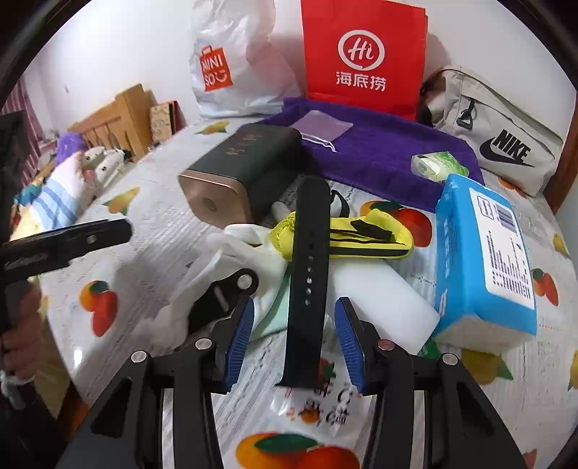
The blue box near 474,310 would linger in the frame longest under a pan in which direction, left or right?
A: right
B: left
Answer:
A: right
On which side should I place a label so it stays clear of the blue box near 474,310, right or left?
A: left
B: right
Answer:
A: left
